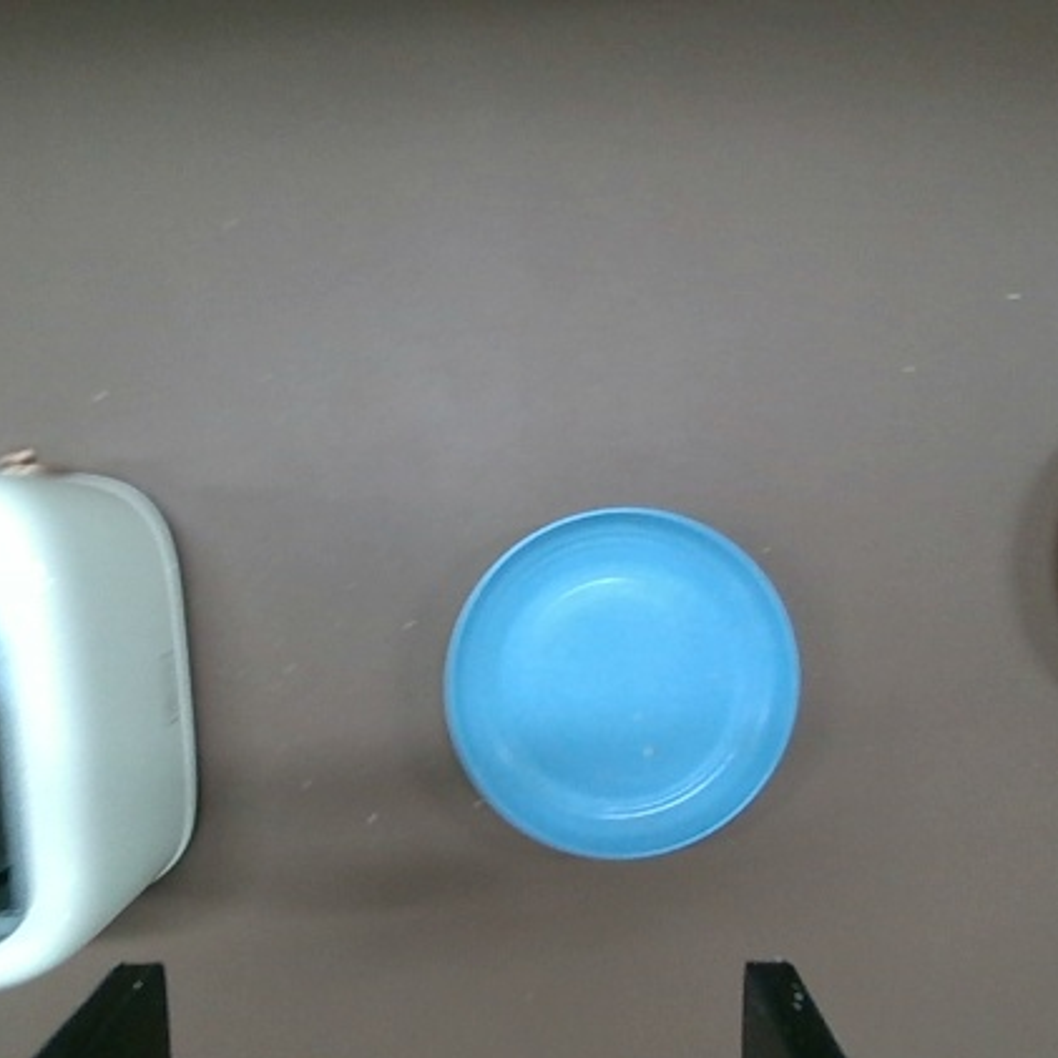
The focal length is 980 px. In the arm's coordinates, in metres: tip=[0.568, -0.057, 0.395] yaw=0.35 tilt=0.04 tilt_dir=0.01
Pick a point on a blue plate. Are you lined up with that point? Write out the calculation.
Blue plate: at (621, 664)
Where the gripper would land: (479, 656)
Offset right in the picture ≈ 0.081 m
Offset up in the picture ≈ -0.008 m
Picture right, in the arm's axes = (cos(yaw), sin(yaw)) = (cos(0.35), sin(0.35)) = (0.939, 0.343)
Picture up, in the arm's axes = (-sin(yaw), cos(yaw)) = (-0.343, 0.939)
Move = offset right × picture right + offset up × picture up = 0.081 × (0.939, 0.343) + (-0.008) × (-0.343, 0.939) = (0.079, 0.020) m
Target = tip + move = (0.568, -0.057) + (0.079, 0.020) = (0.647, -0.037) m
Distance to move = √(0.079² + 0.020²) = 0.081 m
Lined up (within 0.02 m)? 0.081 ≥ 0.02, so no
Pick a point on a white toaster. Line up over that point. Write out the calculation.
White toaster: at (13, 596)
Where the gripper would land: (479, 656)
Offset right in the picture ≈ -0.187 m
Offset up in the picture ≈ 0.049 m
Picture right, in the arm's axes = (cos(yaw), sin(yaw)) = (cos(0.35), sin(0.35)) = (0.939, 0.343)
Picture up, in the arm's axes = (-sin(yaw), cos(yaw)) = (-0.343, 0.939)
Move = offset right × picture right + offset up × picture up = -0.187 × (0.939, 0.343) + 0.049 × (-0.343, 0.939) = (-0.192, -0.018) m
Target = tip + move = (0.568, -0.057) + (-0.192, -0.018) = (0.376, -0.075) m
Distance to move = √((-0.192)² + (-0.018)²) = 0.193 m
Lined up already (within 0.02 m)? 0.193 ≥ 0.02, so no
